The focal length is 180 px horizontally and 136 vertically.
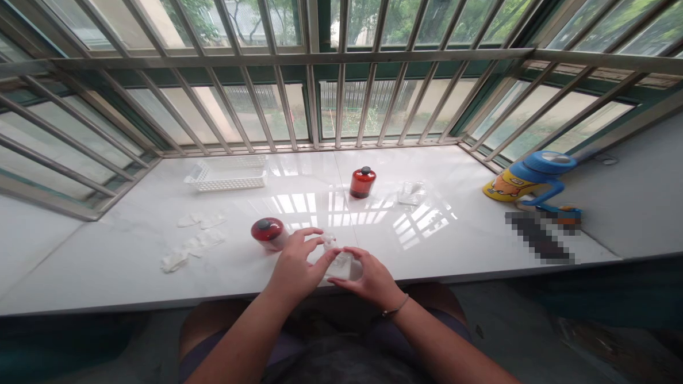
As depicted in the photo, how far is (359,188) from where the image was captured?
22.76 inches

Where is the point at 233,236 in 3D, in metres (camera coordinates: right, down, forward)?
(-0.307, 0.166, 0.487)

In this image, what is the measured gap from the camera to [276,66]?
49.1 cm

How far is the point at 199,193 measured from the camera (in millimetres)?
601

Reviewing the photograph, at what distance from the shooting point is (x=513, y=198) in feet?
2.037

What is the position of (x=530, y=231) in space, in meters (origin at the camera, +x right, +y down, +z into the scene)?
(0.589, 0.163, 0.619)

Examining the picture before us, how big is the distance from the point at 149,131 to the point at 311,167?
2.391ft

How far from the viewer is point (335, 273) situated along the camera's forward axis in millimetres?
391

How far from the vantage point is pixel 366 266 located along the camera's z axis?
377 mm

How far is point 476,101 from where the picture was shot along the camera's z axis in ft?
2.504

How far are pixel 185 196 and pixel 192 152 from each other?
327 mm

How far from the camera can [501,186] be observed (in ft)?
1.980

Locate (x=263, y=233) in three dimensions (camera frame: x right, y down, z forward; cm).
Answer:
(-17.4, 11.9, 38.4)

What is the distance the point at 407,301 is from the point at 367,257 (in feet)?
0.408

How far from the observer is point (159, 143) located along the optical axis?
70.6 centimetres
